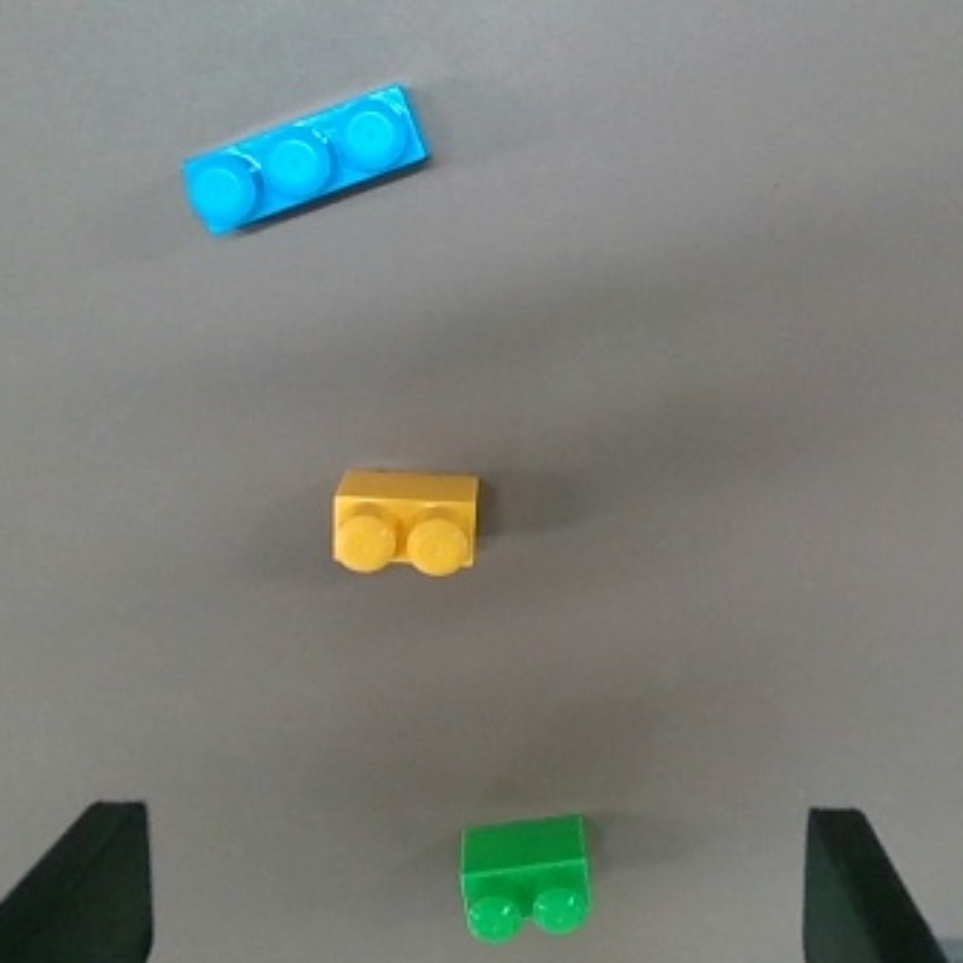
Sweeping your eyes across the image from right to left, which do you reach first, the green brick @ x=523, y=869 or the block @ x=305, y=161?
(1) the green brick
(2) the block
Answer:
(1) the green brick
If the block @ x=305, y=161 were slid sideways to the nearer side edge of the photo, which edge would it reach, right or left?
(1) left
(2) right
Answer:
(1) left
